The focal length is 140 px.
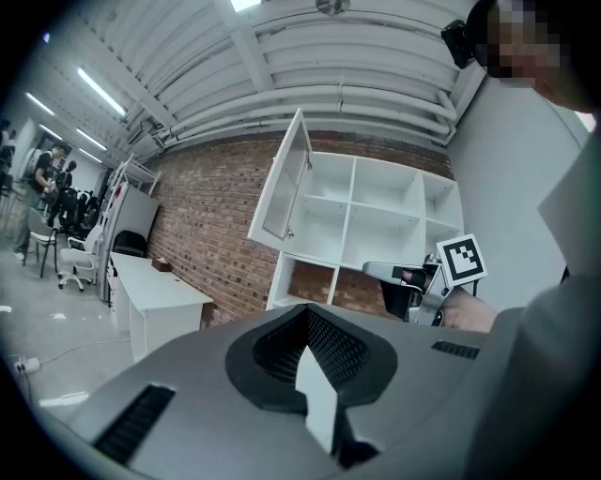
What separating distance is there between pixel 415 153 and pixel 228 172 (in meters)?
1.904

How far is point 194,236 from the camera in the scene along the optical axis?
120.8 centimetres

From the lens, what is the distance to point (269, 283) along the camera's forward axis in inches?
38.89

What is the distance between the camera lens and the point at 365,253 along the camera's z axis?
2.794 feet

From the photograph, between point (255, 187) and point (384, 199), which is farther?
point (255, 187)

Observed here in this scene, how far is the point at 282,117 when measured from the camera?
121.0 centimetres

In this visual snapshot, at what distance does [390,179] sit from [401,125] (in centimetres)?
73.9

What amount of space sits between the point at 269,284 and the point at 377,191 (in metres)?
1.034

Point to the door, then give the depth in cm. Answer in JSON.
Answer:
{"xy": [283, 188], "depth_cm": 57.0}

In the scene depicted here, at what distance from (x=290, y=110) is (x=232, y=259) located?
1430 millimetres

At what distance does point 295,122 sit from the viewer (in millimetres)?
527

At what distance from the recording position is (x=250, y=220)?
113.1cm

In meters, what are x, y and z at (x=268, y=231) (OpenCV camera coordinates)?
(-0.130, -0.028, 0.524)

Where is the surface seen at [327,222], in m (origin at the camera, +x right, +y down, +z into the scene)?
(0.167, -0.107, 0.945)

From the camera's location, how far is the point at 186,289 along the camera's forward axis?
985 mm

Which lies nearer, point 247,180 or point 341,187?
point 341,187

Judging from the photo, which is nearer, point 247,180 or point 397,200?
point 397,200

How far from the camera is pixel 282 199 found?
1.911ft
